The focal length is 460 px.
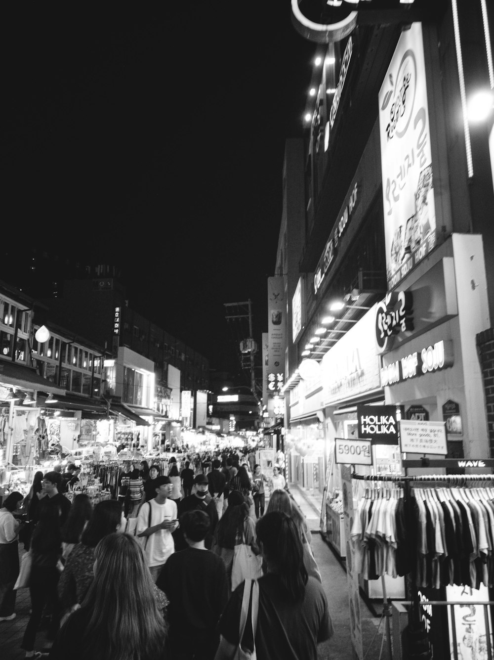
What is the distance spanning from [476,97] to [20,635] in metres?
8.95

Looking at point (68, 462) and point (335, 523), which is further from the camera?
point (68, 462)

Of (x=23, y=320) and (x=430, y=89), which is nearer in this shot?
(x=430, y=89)

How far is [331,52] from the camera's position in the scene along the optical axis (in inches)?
768

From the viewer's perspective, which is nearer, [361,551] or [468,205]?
[361,551]

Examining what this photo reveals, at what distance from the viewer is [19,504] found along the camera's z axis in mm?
7617

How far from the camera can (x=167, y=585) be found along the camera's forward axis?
11.9ft

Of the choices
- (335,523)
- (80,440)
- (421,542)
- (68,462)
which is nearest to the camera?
(421,542)

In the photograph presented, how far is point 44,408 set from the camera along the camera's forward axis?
1783 centimetres

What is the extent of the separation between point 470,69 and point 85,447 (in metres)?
19.6

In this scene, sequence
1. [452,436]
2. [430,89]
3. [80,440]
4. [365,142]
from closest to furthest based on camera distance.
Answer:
1. [452,436]
2. [430,89]
3. [365,142]
4. [80,440]

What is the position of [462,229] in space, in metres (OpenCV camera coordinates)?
(3.01, -1.40, 6.49)

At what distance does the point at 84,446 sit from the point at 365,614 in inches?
714

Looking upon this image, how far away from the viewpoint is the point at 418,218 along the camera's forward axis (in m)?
7.47

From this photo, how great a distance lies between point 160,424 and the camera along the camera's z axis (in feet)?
153

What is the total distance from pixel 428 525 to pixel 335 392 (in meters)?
10.9

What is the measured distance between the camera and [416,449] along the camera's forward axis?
473 cm

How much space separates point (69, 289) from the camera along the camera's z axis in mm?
38812

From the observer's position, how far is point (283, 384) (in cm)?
3259

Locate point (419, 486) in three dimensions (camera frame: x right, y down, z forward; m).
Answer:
(1.51, 1.37, 4.07)

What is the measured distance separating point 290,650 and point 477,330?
4775 millimetres

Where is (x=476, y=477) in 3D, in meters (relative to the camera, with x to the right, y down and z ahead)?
(2.03, 1.30, 4.10)

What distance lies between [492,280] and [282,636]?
5248mm
